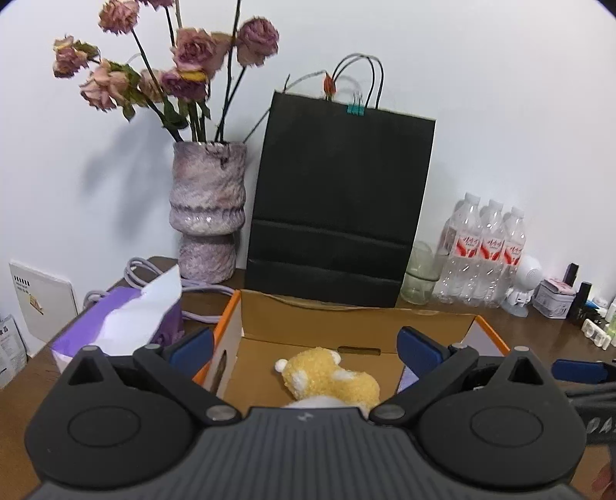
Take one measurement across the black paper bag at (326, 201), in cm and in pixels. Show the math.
Actual size ≈ 25.0 cm
Opposite edges: (256, 189), (418, 217)
Size in the image = √((418 - 256)² + (217 - 189)²) = 164 px
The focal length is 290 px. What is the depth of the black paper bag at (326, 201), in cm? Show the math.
Depth = focal length × actual size / size in the image = 290 × 25.0 / 164 = 44.2 cm
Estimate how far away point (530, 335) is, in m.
0.445
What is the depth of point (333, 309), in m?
0.345
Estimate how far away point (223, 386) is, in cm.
26.6
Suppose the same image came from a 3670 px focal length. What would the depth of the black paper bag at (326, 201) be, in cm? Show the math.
Depth = focal length × actual size / size in the image = 3670 × 25.0 / 164 = 559.5 cm
